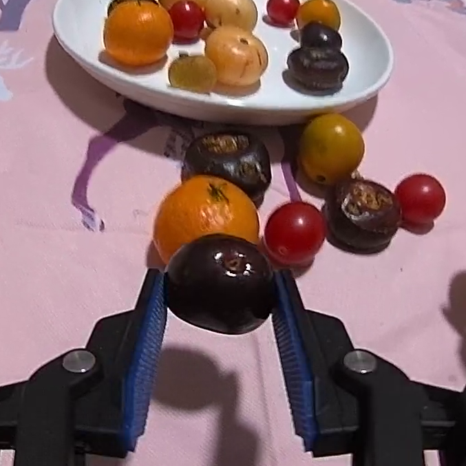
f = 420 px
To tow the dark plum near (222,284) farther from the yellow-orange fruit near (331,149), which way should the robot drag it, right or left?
Left.

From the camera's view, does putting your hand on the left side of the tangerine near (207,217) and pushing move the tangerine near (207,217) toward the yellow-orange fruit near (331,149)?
Yes.

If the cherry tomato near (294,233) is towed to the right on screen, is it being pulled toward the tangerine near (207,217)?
No.

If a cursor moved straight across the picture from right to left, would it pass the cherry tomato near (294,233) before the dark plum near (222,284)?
Yes.

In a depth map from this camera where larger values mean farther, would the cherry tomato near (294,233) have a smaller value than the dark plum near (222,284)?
No.

